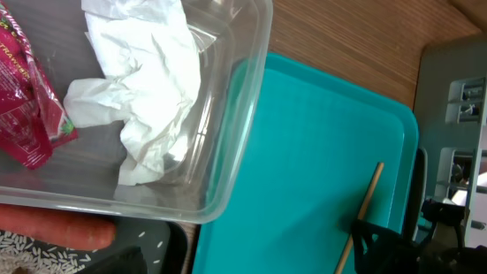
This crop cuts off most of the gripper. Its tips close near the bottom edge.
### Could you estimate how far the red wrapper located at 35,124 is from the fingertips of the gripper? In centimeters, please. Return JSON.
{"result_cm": 22.9}

